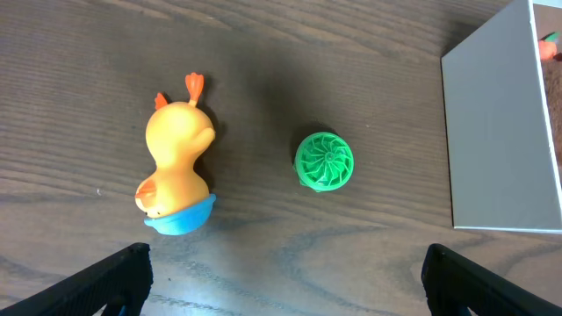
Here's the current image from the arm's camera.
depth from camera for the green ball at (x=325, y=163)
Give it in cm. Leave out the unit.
24.2
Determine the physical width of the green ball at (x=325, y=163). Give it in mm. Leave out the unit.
52
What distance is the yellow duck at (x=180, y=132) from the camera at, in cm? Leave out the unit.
21.6
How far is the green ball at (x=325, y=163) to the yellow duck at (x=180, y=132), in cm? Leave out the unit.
11.9
